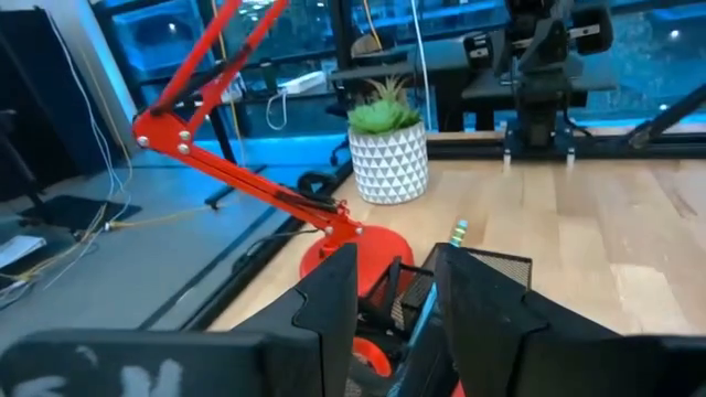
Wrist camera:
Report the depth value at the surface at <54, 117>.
144.5 inches

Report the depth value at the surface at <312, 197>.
16.4 inches

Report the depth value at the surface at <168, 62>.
158.6 inches

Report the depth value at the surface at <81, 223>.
115.6 inches

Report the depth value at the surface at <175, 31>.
150.0 inches

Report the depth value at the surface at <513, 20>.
20.0 inches

